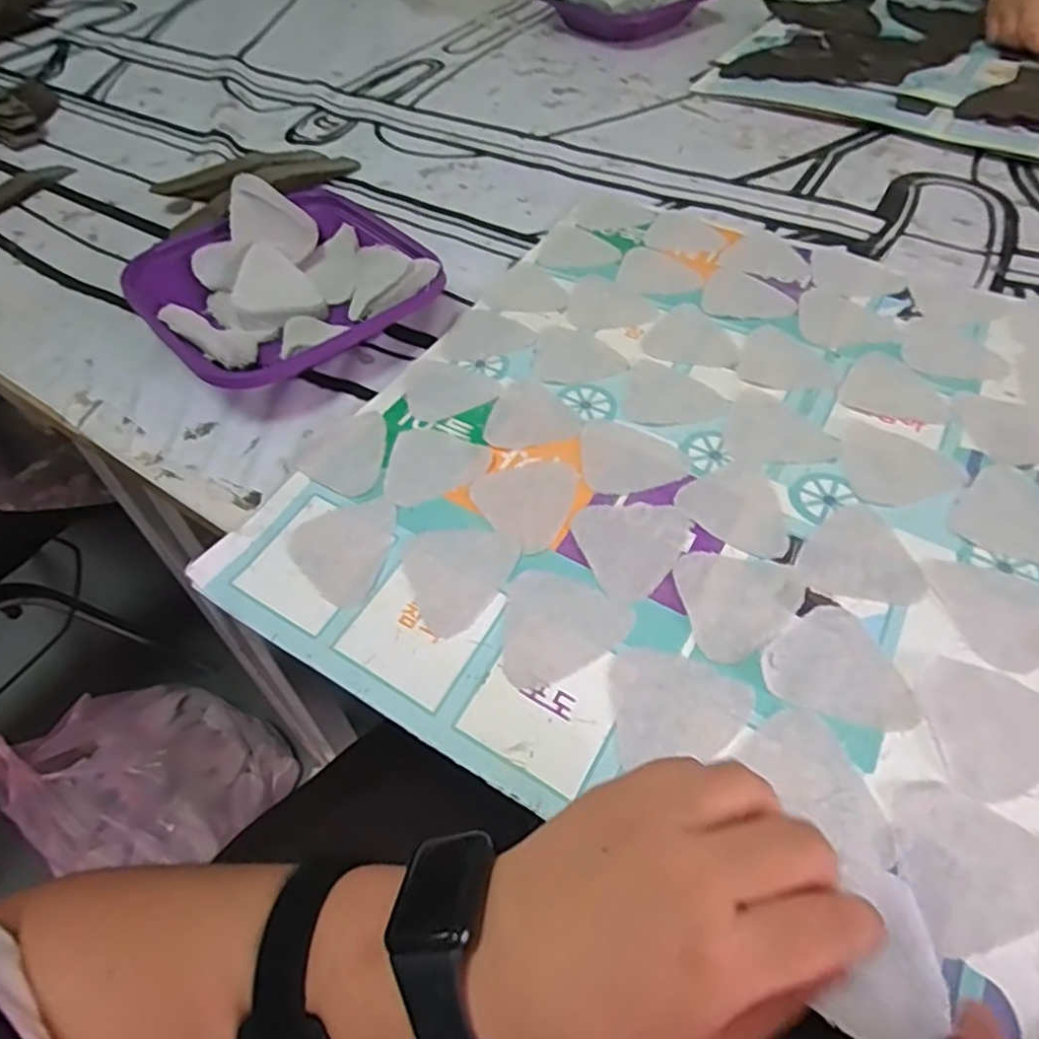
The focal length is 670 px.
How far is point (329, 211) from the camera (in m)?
0.449
